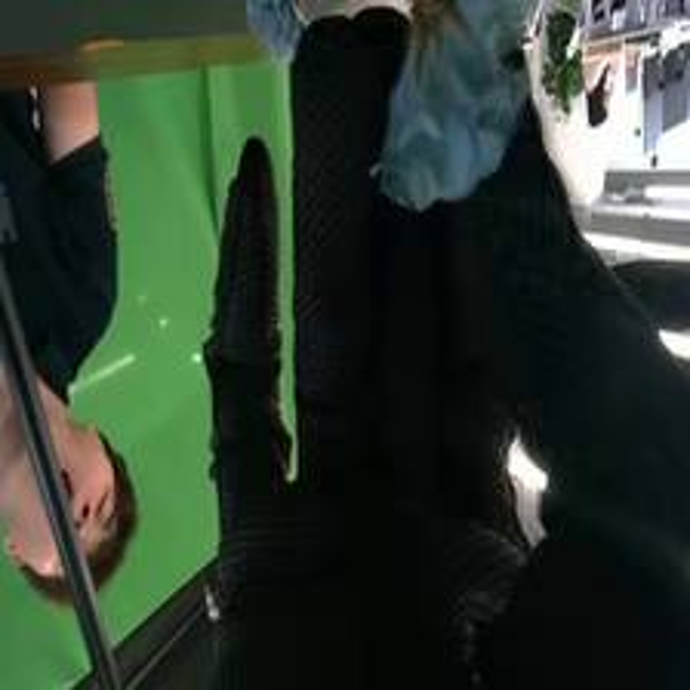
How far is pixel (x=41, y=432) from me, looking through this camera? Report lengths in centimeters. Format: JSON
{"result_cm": 35.8}
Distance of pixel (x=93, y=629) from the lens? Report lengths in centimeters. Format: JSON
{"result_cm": 41.7}
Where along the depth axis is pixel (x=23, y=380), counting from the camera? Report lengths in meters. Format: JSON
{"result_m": 0.341}
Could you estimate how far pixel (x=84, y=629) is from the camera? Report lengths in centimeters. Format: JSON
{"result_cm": 41.0}
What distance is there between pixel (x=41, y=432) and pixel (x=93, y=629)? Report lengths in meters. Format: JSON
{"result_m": 0.155}
